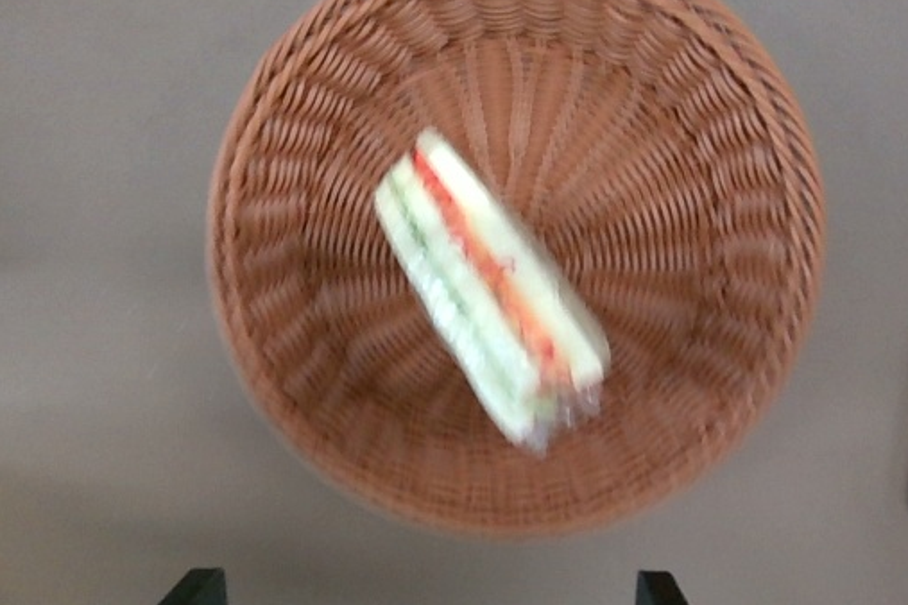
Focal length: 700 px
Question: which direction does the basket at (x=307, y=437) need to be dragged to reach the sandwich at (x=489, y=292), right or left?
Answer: Right.

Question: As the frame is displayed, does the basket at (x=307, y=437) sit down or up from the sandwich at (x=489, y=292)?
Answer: Down.

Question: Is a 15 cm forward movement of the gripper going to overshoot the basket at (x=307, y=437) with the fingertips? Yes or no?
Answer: No.

